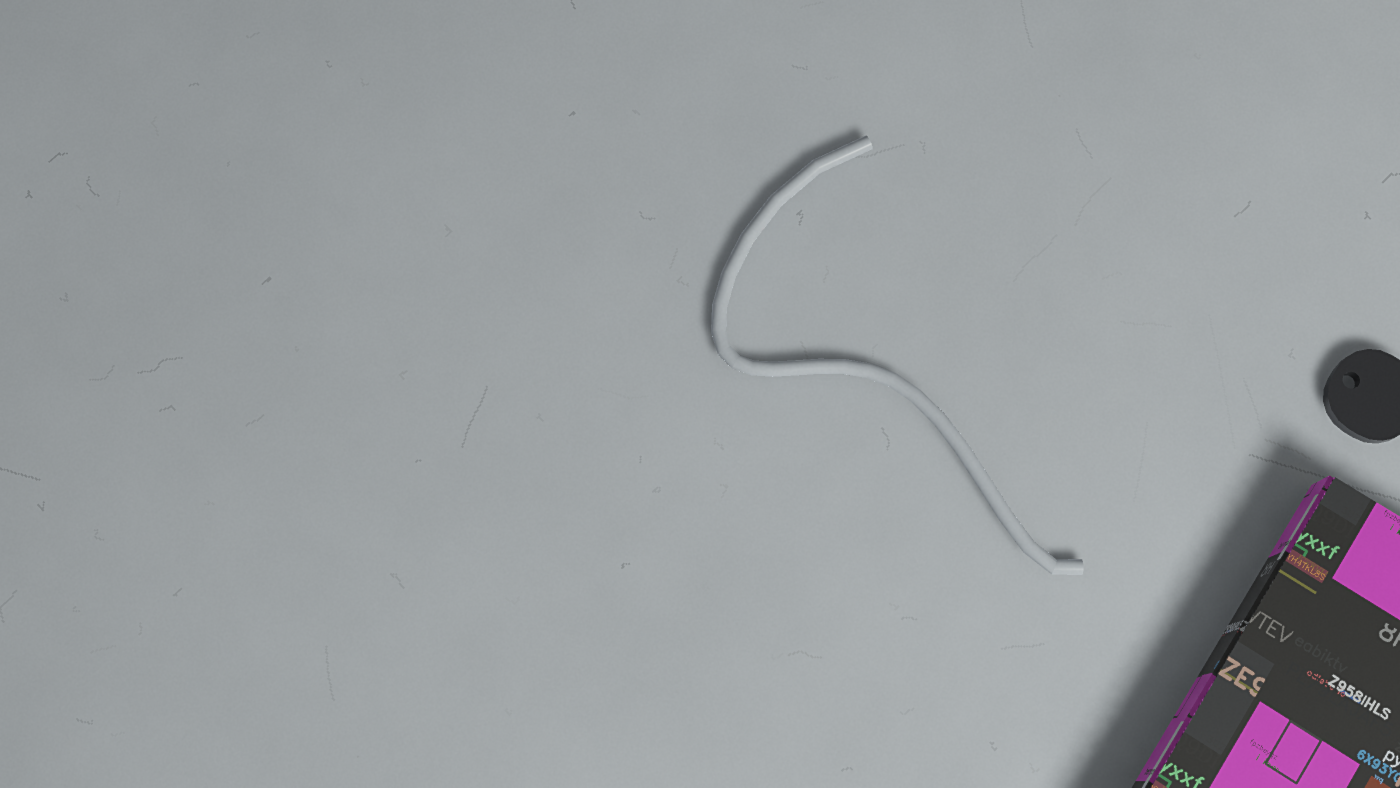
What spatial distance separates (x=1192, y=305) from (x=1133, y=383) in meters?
0.024

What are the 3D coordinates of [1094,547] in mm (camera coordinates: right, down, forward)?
(90, 35, 419)

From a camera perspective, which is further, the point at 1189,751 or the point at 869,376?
the point at 869,376

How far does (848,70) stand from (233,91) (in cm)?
15.0

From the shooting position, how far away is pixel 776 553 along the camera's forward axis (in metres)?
0.420

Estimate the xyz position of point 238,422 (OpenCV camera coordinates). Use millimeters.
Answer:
(-108, 7, 429)

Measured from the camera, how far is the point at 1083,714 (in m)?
0.411

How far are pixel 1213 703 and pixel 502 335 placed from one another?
18.1 centimetres

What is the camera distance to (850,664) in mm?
414

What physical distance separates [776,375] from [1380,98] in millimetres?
161

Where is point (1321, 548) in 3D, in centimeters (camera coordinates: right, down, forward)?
(13.7, 3.4, 40.4)

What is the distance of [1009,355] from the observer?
42.9 cm

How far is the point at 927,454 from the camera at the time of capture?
42.4 cm

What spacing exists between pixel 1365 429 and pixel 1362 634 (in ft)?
0.162

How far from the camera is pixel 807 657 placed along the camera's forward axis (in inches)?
16.34

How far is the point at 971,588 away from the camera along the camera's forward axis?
16.44 inches

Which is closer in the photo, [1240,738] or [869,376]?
[1240,738]

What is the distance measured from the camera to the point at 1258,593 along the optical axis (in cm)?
40.4

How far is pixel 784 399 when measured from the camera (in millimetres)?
428

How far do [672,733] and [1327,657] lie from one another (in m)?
0.144
